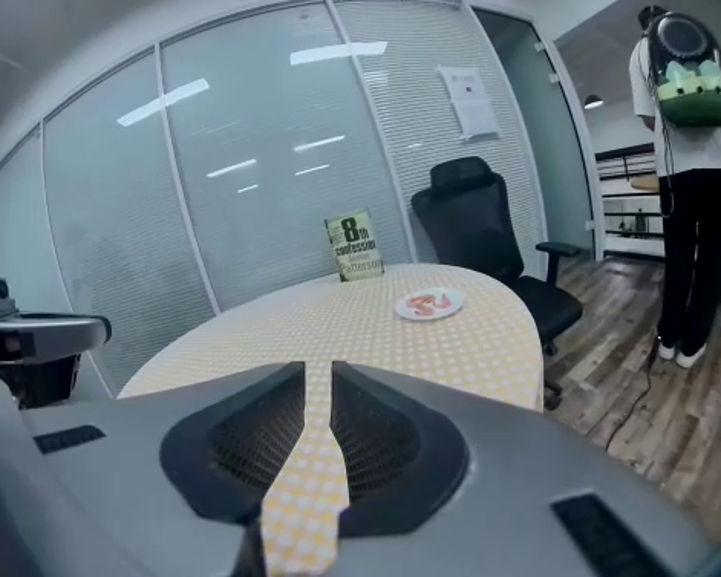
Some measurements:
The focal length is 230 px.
Question: How far does point (472, 98) lie from the point of view of this shot?
Answer: About 43.8 inches.

Question: How far does point (375, 228) lie from the point of view of this shot?
Answer: About 46.2 inches.

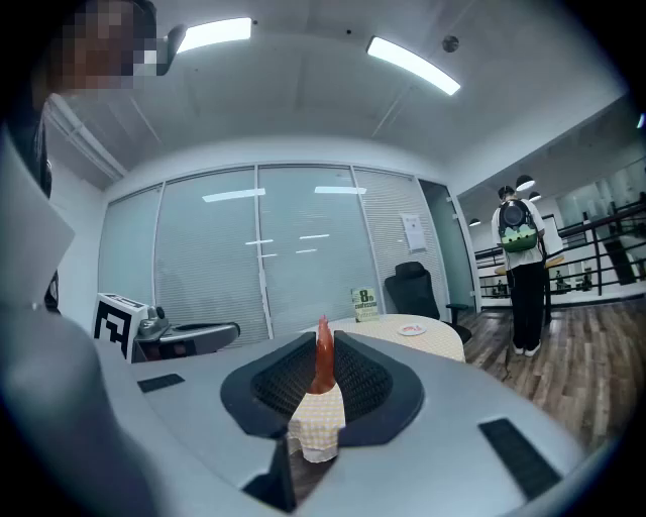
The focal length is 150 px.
Question: How far does point (367, 255) lie from the point of view of this shot?
Answer: About 59.5 inches.

Question: How far does point (389, 180) lie from the point of view of this shot?
Answer: About 71.8 inches.

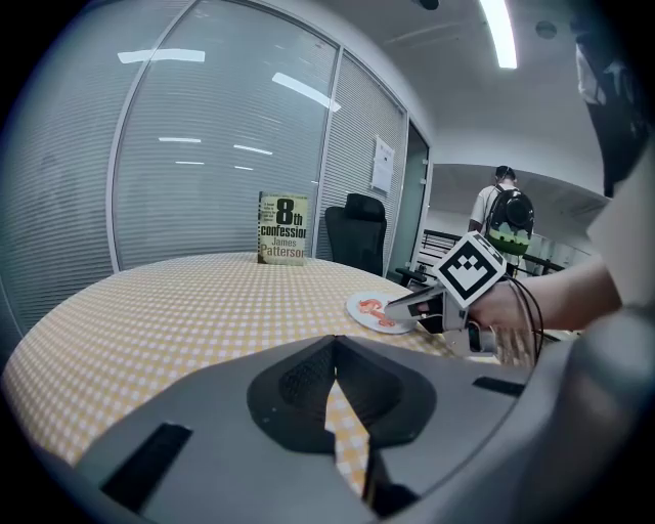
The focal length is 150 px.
Question: How far does point (446, 163) lie from the point of view of this shot?
Answer: About 72.2 inches.

Question: How far does point (265, 145) lie from the point of view of this shot?
Answer: About 25.4 inches.

